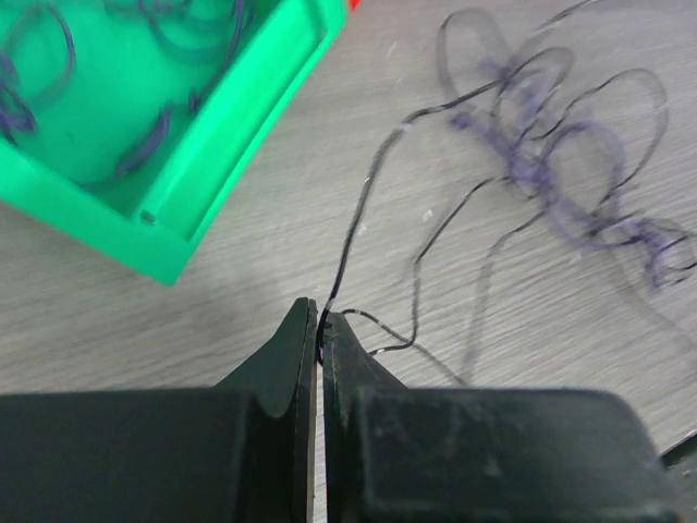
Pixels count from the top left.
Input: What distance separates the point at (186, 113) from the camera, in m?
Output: 0.18 metres or so.
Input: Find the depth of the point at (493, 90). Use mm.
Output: I'd estimate 242 millimetres.
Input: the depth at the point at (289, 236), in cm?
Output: That's 20 centimetres.
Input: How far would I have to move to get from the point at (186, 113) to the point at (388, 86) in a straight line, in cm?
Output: Roughly 9 centimetres.
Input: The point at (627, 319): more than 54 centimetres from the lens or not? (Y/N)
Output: N
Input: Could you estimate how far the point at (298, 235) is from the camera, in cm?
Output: 20 centimetres from the camera.
